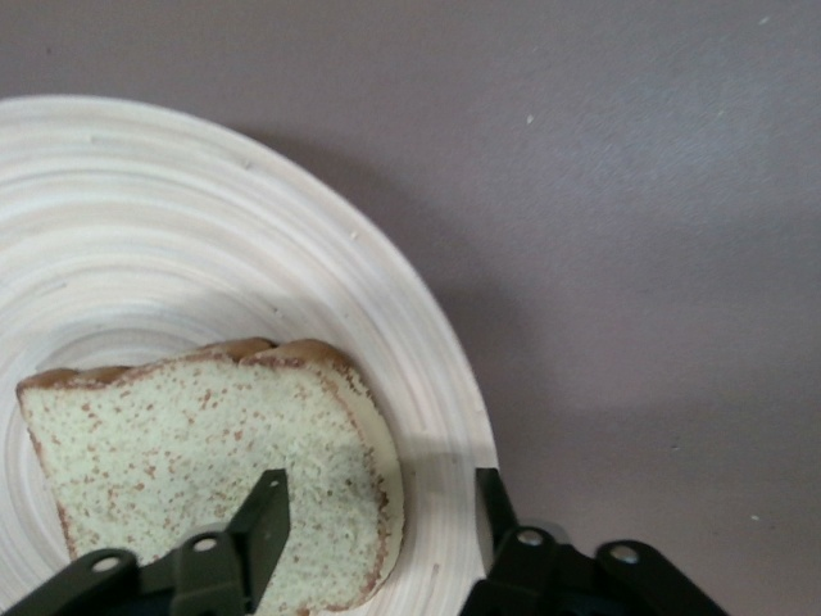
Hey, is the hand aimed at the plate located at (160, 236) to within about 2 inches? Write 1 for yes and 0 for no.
0
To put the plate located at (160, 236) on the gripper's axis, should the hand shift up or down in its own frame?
up
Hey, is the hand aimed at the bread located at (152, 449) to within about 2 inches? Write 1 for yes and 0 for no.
0
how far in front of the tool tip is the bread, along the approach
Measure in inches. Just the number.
1.0
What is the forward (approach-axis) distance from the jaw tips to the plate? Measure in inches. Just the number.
1.3
